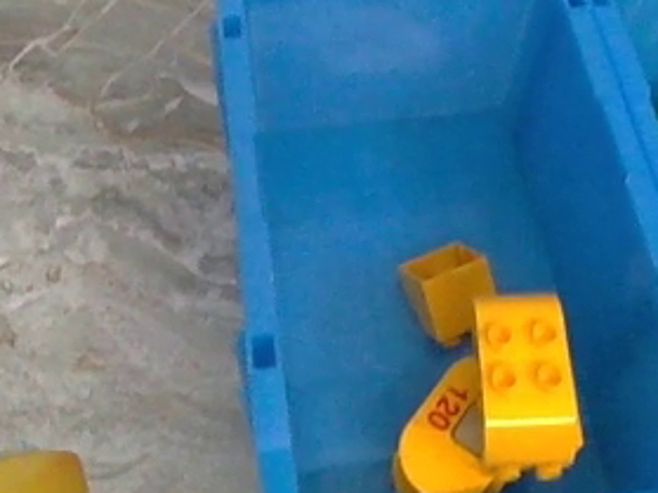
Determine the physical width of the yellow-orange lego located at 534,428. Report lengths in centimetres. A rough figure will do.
3cm.

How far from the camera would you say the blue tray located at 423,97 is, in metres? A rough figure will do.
0.47m.

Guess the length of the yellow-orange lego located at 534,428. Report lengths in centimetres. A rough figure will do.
6cm.

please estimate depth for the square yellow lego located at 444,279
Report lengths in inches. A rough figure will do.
16in.

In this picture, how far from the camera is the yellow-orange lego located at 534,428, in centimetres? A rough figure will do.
32cm.

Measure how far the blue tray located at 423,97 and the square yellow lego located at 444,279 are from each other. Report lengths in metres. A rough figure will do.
0.11m.

